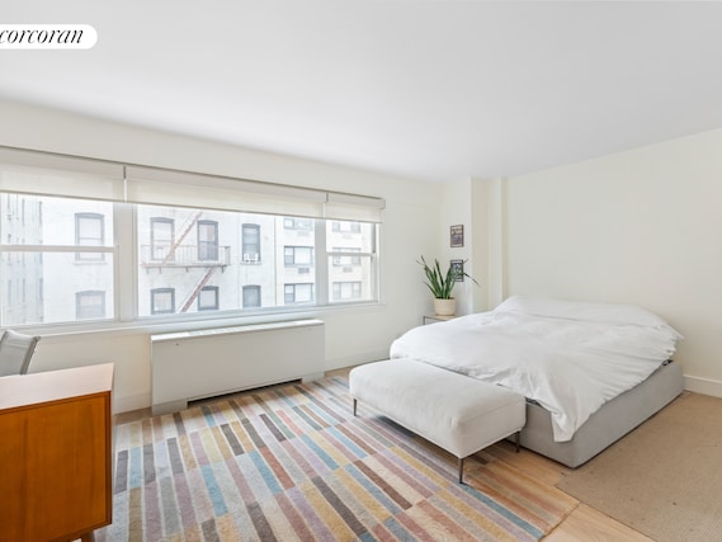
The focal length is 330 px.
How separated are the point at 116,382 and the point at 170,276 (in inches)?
39.2

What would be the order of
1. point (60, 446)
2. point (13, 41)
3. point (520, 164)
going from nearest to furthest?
point (60, 446) → point (13, 41) → point (520, 164)

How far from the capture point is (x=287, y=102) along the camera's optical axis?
246cm

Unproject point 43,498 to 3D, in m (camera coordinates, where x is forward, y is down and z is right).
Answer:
(1.40, 0.95, -1.32)

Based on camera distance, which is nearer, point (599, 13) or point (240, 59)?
point (599, 13)

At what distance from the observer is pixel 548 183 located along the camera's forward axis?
4149 mm

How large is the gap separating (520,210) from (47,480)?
4940 mm

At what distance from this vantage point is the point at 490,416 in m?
1.96

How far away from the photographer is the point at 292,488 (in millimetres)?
1892

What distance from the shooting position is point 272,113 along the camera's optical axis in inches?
104

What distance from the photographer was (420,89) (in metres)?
2.29

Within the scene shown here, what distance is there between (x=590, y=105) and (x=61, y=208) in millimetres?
4268

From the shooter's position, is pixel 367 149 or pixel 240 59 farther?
pixel 367 149

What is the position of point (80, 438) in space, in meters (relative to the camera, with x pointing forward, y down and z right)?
(1.47, 0.73, -1.23)

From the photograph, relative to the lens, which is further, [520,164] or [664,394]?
[520,164]

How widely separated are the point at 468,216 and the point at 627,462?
10.6 feet

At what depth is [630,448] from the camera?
7.24ft

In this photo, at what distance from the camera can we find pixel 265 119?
275 cm

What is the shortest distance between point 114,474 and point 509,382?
8.39ft

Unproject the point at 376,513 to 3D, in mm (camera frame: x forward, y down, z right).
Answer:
(1684, 1234, 79)

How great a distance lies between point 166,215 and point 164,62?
59.9 inches

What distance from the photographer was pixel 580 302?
11.8 ft

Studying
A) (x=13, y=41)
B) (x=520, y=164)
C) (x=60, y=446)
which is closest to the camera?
(x=60, y=446)
